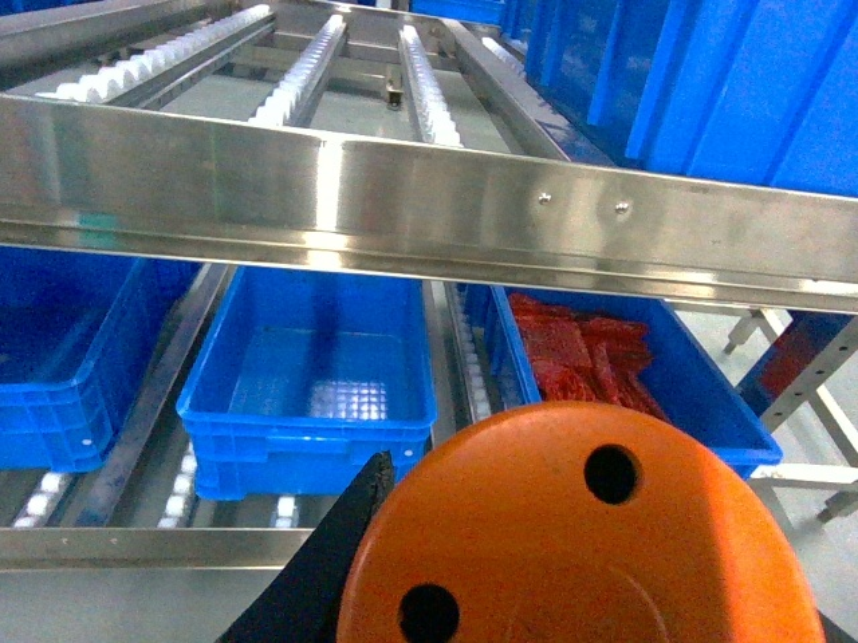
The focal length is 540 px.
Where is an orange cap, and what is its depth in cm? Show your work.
Location: (563, 537)
Edges: (372, 521), (775, 521)
Size in pixels = 775 - 372 = 403 px
Real size ~ 5.3 cm
Distance from the camera = focal length * real size / size in pixels = 540 * 5.3 / 403 = 7.1 cm
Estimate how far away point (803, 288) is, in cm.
41.9
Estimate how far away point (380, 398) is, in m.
0.97
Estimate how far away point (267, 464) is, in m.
0.70
